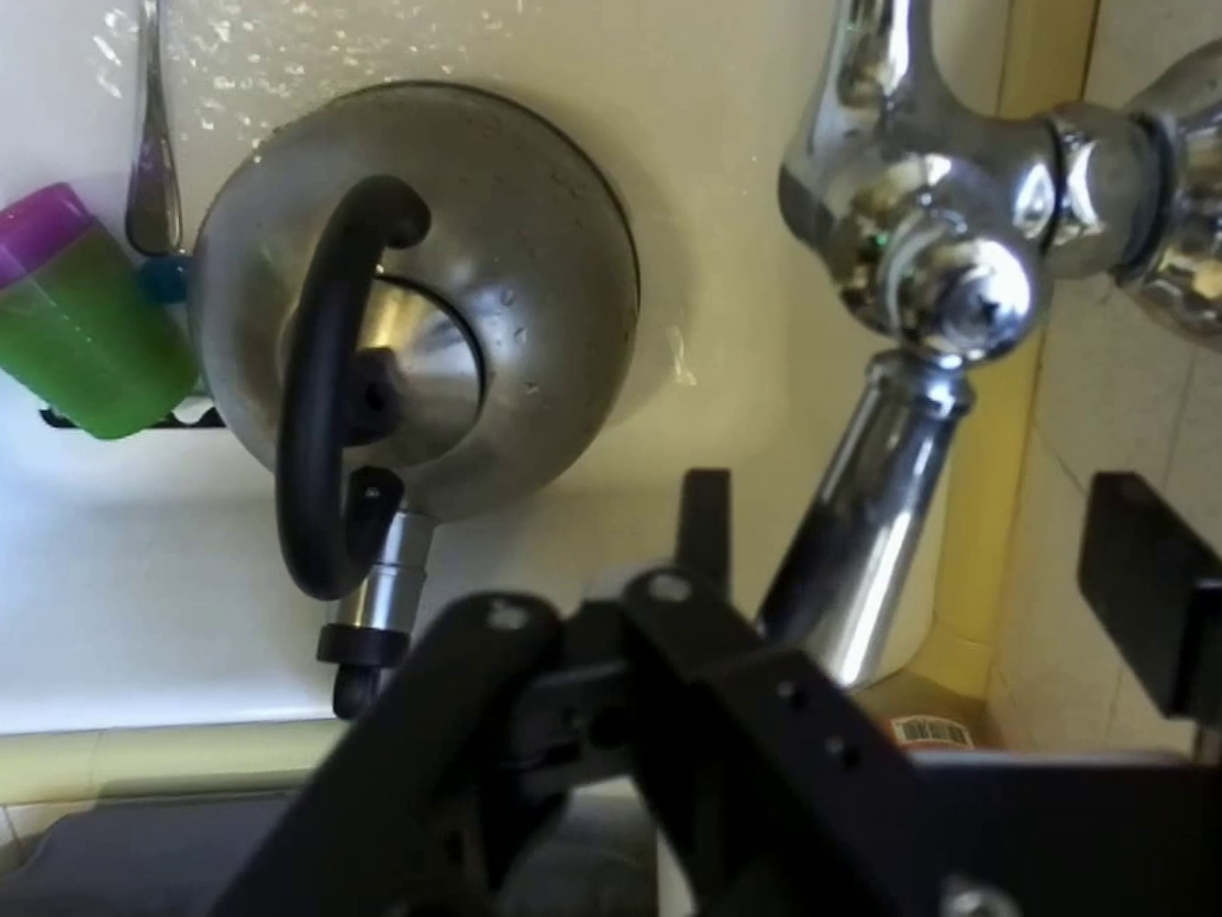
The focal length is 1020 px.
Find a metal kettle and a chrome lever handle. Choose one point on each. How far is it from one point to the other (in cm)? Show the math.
Metal kettle: pixel (518, 265), depth ≈ 38.7 cm
Chrome lever handle: pixel (870, 515), depth ≈ 14.7 cm
Offset across the image ≈ 12.3 cm
Depth offset = 38.7 - 14.7 = 24.0 cm
Distance = √(offset across the image² + depth offset²) = √(12.3² + 24.0²) = 27.0 cm
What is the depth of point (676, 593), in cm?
12.1
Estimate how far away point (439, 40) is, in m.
0.452
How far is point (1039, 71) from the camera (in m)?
0.317
